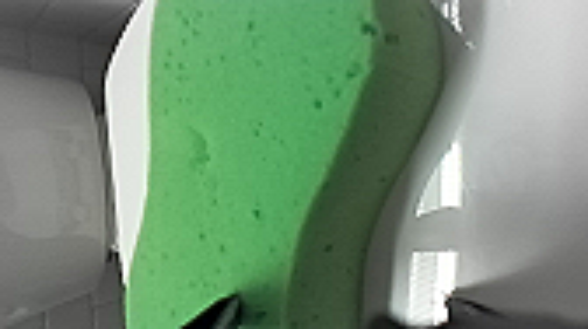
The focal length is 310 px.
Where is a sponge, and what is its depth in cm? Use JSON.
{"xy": [257, 159], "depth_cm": 10.6}
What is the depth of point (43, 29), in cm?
45.4
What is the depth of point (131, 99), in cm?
30.4
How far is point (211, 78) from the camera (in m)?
0.118
